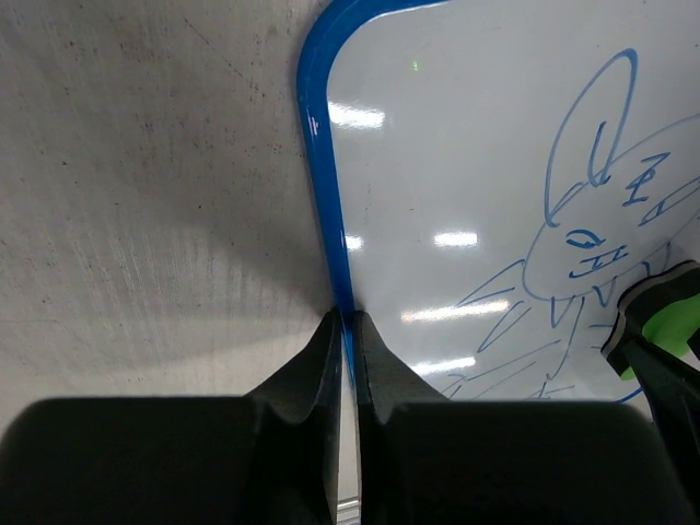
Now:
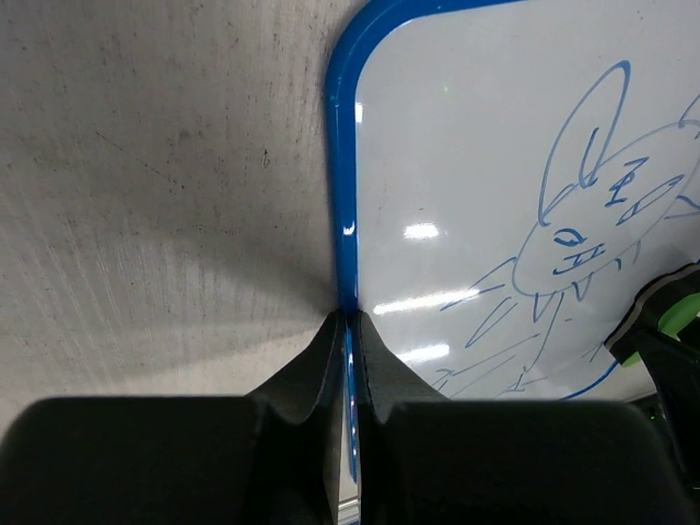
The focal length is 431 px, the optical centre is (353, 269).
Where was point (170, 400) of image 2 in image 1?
on the gripper
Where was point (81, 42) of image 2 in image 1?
out of view
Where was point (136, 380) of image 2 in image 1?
[190, 322]
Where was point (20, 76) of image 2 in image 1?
out of view
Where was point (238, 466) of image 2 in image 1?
on the gripper
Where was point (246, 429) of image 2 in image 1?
on the gripper
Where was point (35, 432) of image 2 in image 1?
on the gripper
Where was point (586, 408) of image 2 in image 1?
on the gripper
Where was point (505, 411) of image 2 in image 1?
on the gripper
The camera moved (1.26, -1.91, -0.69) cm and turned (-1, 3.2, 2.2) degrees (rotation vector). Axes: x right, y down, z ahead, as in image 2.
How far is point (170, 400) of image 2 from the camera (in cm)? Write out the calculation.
Same point in image 1: it moves with the camera, so can't triangulate
Estimated depth ≈ 3.4 cm
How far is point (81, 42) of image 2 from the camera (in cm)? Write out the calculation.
Same point in image 1: out of view, so can't triangulate
Estimated depth ≈ 7.0 cm
